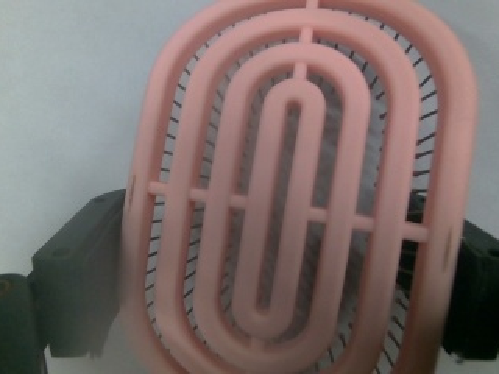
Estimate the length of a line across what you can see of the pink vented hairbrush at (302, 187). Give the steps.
True span ≈ 6.8 cm
Opposite edges: (128, 187), (467, 187)
Span in the image = 467 − 128 = 339 px
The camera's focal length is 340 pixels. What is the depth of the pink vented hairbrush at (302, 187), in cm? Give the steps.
Distance = focal length × true span ÷ span in the image = 340 × 6.8 ÷ 339 = 6.8 cm
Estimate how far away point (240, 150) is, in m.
0.069
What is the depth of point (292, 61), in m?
0.068
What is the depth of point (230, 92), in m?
0.069
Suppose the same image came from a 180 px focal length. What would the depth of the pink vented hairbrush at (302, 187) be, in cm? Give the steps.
Distance = focal length × true span ÷ span in the image = 180 × 6.8 ÷ 339 = 3.6 cm
